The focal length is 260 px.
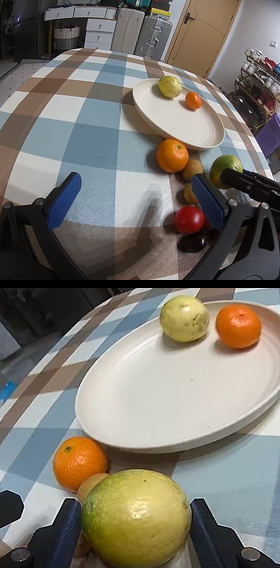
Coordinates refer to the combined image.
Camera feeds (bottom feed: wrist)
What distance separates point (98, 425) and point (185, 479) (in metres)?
0.092

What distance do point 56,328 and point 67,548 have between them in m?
3.040

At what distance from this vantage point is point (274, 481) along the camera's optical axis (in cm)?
13.3

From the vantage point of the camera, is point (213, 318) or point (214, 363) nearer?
point (214, 363)

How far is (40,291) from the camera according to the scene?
2.218 meters

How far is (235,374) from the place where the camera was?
20.5 cm

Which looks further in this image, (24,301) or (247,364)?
(24,301)

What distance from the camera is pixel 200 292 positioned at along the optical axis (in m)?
0.384

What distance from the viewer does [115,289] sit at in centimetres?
226.1

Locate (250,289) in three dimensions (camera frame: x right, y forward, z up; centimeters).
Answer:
(16.4, 32.0, 20.7)

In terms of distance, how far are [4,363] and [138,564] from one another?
13.171ft

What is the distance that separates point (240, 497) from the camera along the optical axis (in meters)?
0.137

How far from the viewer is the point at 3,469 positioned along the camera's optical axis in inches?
11.18

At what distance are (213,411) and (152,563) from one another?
0.400 ft

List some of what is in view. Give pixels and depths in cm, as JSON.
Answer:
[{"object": "yellow guava", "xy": [184, 319], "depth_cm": 24.0}, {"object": "green-yellow guava", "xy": [137, 519], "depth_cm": 10.4}, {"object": "small orange", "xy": [238, 326], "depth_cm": 20.3}, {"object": "cream plate", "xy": [164, 411], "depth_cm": 21.4}]

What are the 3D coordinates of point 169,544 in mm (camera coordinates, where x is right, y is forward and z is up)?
(13, 105, -51)

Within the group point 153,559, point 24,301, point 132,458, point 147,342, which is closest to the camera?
point 153,559

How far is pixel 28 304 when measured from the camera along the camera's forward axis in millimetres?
2507
